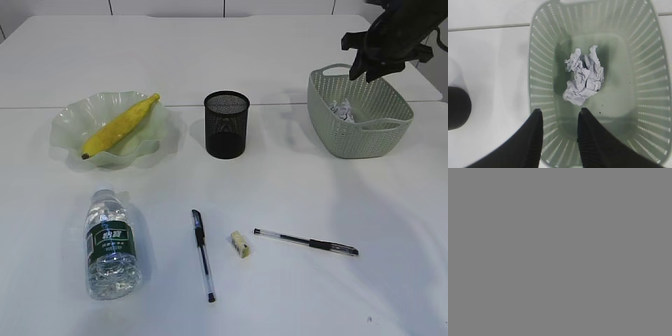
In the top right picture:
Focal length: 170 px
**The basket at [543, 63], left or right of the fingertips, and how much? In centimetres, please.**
2.1 cm to the left, roughly.

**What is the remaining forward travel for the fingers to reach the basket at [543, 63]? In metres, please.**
About 0.142 m along the axis.

